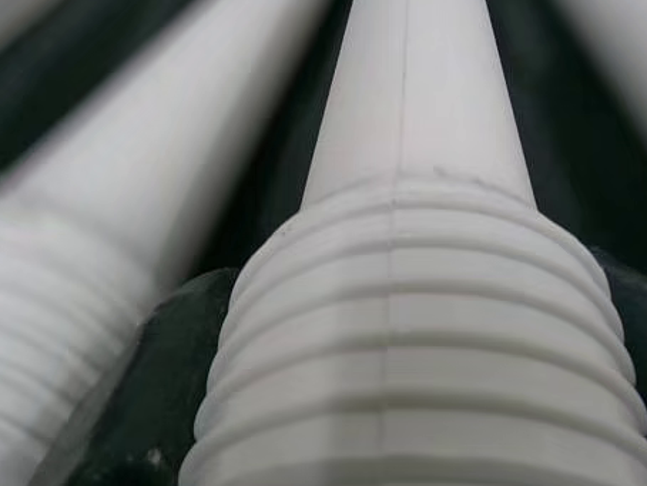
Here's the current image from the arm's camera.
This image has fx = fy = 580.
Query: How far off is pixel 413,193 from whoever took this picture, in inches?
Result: Estimated at 2.6 inches.
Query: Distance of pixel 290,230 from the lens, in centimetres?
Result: Looks like 6.9 centimetres.
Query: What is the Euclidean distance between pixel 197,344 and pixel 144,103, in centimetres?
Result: ~5.8 centimetres
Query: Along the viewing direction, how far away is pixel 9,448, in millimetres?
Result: About 65 millimetres from the camera.
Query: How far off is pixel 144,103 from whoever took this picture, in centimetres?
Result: About 10.6 centimetres from the camera.
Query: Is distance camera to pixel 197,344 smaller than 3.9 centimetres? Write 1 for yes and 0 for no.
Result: 0
